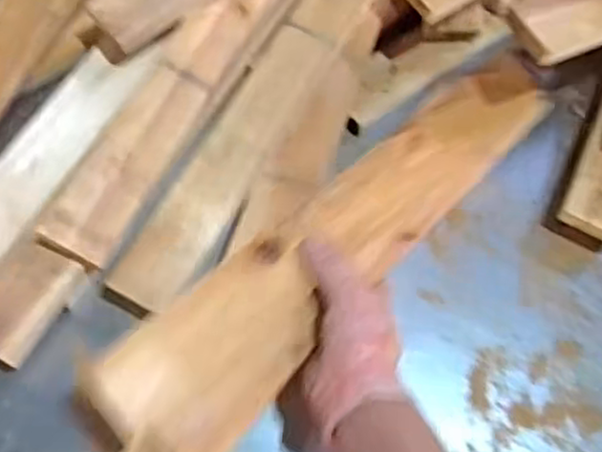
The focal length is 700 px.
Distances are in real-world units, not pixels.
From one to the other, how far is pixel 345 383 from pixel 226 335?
0.09 m

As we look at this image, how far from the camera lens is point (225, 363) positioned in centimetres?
52.0

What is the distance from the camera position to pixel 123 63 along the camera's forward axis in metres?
0.67

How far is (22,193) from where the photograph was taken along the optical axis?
634mm

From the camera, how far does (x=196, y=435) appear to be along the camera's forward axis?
0.51 m

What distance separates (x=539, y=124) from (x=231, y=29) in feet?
1.07

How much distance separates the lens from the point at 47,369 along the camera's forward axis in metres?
0.59

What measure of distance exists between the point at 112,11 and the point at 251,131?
0.17 meters

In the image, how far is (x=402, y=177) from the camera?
2.001 feet

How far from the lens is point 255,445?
1.934 feet

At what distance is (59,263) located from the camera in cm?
59.9

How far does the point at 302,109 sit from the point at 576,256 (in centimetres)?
30.1

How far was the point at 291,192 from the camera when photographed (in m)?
0.65

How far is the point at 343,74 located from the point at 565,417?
0.37 meters

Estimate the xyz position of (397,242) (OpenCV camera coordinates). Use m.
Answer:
(0.082, 0.012, 0.598)

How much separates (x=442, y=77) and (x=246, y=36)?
208 millimetres

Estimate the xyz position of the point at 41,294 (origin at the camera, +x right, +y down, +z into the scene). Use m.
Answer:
(-0.217, 0.056, 0.590)

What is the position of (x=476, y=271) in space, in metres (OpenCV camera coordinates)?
(0.165, 0.041, 0.666)
